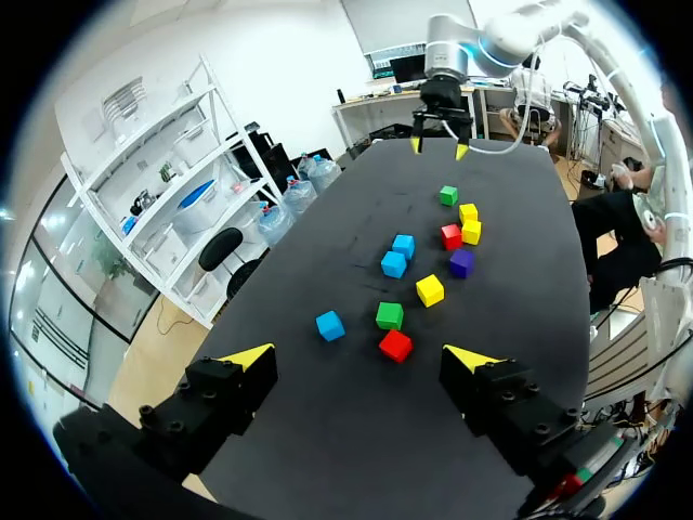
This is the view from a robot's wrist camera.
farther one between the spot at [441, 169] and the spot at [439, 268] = the spot at [441, 169]
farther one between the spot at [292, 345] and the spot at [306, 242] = the spot at [306, 242]
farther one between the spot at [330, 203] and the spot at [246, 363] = the spot at [330, 203]
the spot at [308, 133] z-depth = 245.1 centimeters
